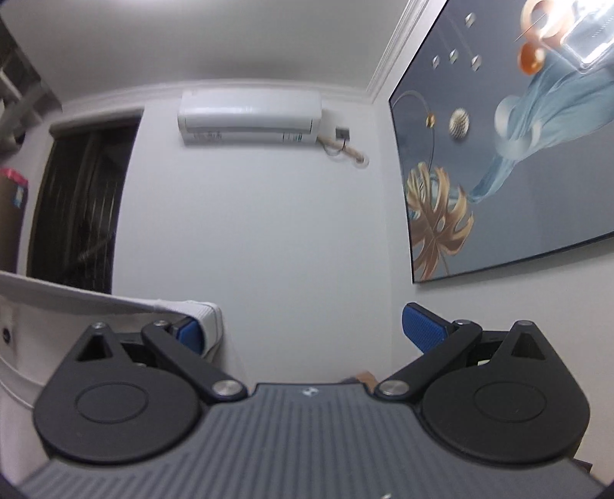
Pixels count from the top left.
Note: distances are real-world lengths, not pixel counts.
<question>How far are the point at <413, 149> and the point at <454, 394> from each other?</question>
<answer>130.4 centimetres</answer>
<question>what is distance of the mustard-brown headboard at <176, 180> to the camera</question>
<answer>not in frame</answer>
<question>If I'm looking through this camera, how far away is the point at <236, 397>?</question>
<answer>5.4 centimetres</answer>
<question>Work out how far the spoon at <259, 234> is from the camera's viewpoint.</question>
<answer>spoon not visible</answer>
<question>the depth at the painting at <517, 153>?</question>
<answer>58.9 centimetres</answer>
